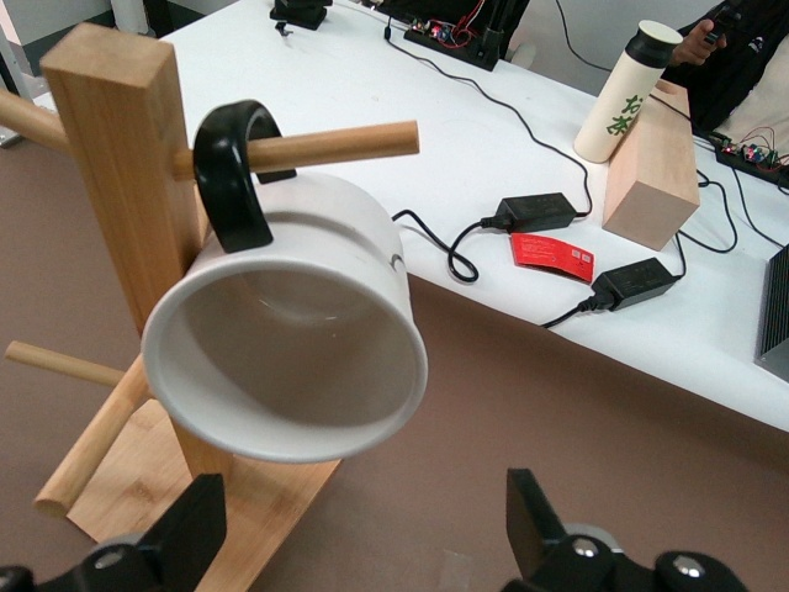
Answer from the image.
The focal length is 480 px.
> Before I pick it up, is the bottle wider than 13 centimetres?
A. No
B. Yes
A
> Which is nearer to us in this shot, the wooden block or the wooden rack?
A. the wooden rack
B. the wooden block
A
> In the actual world, the wooden block located at x=649, y=178 is how far from the bottle located at x=623, y=91?
A. 18.2 centimetres
B. 152.0 centimetres
C. 74.9 centimetres
D. 36.9 centimetres
A
